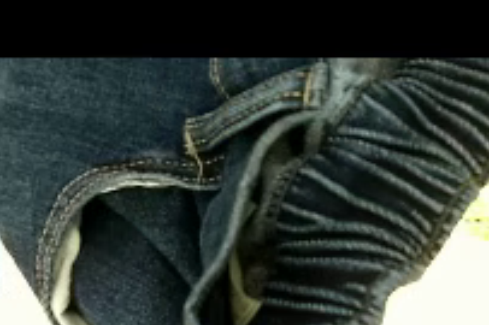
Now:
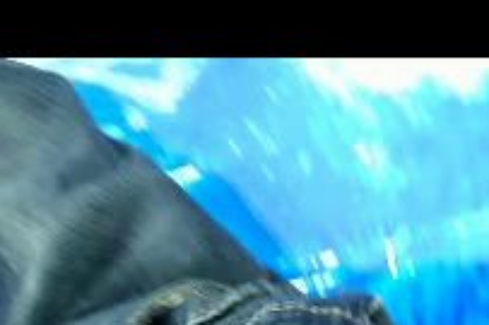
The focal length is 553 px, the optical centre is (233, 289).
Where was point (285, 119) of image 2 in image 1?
out of view
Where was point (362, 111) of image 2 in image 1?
out of view
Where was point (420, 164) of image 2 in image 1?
out of view
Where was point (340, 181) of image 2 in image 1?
out of view
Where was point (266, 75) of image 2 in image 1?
out of view
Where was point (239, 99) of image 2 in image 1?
out of view
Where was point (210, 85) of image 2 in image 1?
out of view
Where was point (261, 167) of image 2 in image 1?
out of view
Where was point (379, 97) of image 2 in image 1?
out of view
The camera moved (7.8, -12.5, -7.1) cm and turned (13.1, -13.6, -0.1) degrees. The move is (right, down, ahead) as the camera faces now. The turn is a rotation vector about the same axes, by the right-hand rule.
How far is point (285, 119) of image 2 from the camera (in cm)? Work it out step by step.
Same point in image 1: out of view, so can't triangulate
Depth by eye ≈ 28.4 cm
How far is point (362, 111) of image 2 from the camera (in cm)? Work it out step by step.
Same point in image 1: out of view, so can't triangulate
Depth by eye ≈ 26.1 cm
